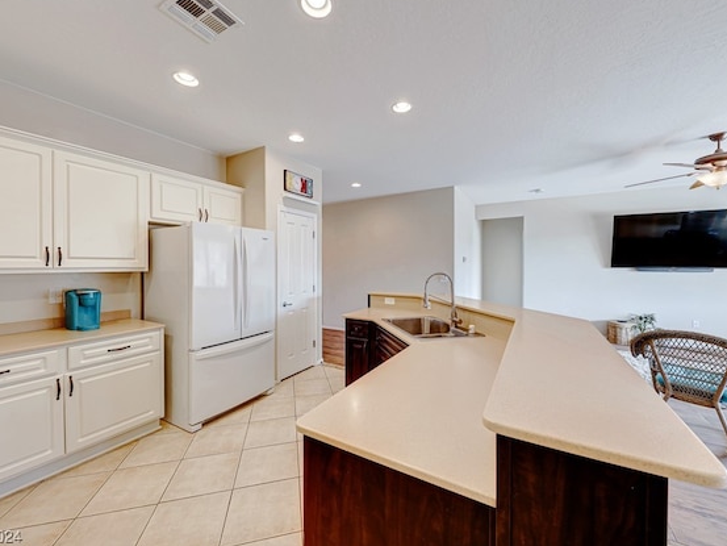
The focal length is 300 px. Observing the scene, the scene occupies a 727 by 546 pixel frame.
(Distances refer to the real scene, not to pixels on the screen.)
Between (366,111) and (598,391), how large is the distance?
240cm

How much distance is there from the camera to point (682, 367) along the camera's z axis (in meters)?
2.38

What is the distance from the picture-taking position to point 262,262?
2.94m

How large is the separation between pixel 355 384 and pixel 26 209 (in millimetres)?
2382

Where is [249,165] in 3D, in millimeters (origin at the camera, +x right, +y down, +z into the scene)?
(-1267, -1200, 3326)

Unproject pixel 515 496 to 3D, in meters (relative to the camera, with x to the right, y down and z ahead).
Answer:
(0.34, 0.49, 0.65)

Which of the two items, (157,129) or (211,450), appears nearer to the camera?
(211,450)

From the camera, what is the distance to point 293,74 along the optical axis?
6.43 ft

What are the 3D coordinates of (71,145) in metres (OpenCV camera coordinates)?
(-2.01, -0.88, 2.09)

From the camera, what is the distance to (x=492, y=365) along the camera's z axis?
1.55 m

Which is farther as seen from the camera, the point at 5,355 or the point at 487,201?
the point at 487,201

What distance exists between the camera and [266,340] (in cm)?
302

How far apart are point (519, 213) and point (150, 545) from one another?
21.3ft

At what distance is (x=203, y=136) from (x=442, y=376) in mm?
3073

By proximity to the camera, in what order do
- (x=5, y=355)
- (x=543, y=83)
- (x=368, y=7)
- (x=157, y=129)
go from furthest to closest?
(x=157, y=129) > (x=543, y=83) > (x=5, y=355) > (x=368, y=7)

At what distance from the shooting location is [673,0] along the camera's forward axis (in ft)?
4.53

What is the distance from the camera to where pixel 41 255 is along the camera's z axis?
2005mm

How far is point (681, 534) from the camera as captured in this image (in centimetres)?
152

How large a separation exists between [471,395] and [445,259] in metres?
3.75

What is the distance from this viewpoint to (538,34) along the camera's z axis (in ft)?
5.25

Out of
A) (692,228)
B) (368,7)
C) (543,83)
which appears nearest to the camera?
(368,7)

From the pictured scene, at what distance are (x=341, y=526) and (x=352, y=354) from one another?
193 centimetres

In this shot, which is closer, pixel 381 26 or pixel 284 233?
pixel 381 26
